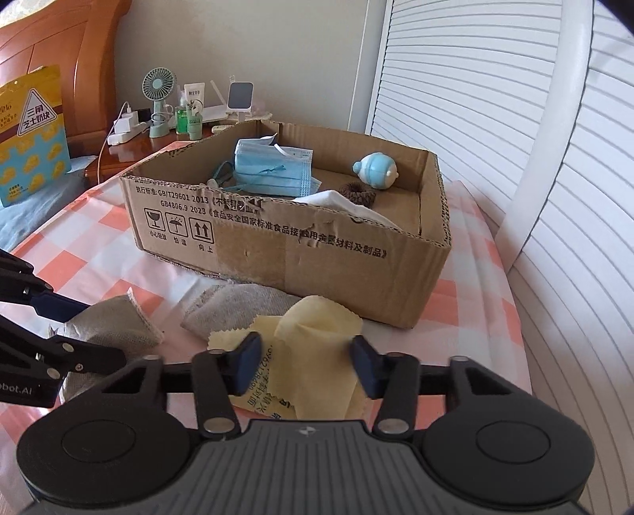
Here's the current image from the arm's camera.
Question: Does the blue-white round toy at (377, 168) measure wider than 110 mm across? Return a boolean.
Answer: False

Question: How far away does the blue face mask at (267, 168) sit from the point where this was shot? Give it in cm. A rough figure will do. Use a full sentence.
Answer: The depth of the blue face mask at (267, 168) is 30 cm.

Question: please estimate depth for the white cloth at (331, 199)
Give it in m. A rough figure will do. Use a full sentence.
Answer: The white cloth at (331, 199) lies at roughly 0.16 m from the camera.

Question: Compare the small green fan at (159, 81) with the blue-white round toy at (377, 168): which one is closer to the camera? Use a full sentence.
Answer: When the small green fan at (159, 81) and the blue-white round toy at (377, 168) are compared by distance to the camera, the closer is the blue-white round toy.

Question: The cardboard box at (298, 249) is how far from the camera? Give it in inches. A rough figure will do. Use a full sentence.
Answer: The estimated depth of the cardboard box at (298, 249) from the camera is 7 in.

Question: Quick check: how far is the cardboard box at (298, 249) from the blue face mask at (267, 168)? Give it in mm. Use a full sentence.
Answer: The distance from the cardboard box at (298, 249) to the blue face mask at (267, 168) is 147 mm.

